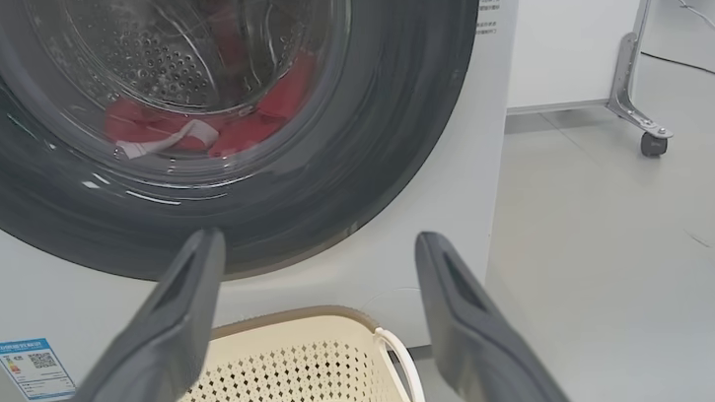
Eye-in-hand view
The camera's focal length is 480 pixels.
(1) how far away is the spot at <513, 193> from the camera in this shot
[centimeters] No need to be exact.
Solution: 91 centimeters
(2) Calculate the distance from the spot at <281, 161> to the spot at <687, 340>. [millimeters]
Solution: 585 millimeters
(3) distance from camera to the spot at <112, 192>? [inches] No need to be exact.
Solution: 15 inches
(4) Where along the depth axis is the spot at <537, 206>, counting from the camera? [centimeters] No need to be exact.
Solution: 88 centimeters
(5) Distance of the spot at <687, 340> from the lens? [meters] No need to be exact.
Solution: 0.64 meters
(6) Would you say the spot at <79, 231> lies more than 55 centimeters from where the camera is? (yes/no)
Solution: no
